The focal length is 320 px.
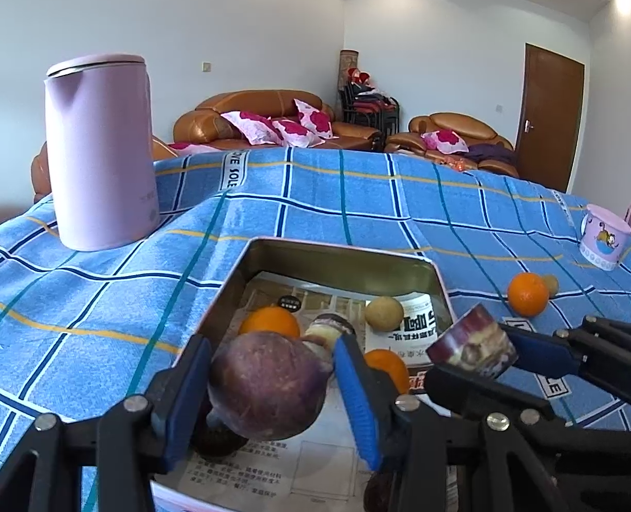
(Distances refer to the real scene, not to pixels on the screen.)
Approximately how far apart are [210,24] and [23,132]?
1773 mm

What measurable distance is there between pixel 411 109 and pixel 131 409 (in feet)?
14.675

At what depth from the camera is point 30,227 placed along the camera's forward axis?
27.1cm

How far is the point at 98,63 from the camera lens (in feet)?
0.685

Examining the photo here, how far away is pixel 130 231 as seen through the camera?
12.03 inches

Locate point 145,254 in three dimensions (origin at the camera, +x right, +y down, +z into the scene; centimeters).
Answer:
(-16.7, -0.2, 28.0)

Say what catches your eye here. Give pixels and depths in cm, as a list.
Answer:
- purple fruit (268,385): 10.0 cm
- blue checked cloth (22,323): 17.0 cm

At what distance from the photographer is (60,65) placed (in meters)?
0.193

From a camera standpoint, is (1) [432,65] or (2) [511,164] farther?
(1) [432,65]

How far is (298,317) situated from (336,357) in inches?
4.72

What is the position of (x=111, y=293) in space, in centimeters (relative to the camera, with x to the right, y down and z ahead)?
(-17.4, 3.2, 22.9)

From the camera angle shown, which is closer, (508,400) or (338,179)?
(508,400)

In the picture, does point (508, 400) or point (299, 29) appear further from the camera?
point (299, 29)

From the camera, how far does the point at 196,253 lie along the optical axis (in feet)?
0.958

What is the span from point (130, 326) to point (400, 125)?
439.1cm

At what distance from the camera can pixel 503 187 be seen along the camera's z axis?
0.472 meters

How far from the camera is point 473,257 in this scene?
13.68 inches

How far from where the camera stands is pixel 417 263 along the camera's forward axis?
0.240m
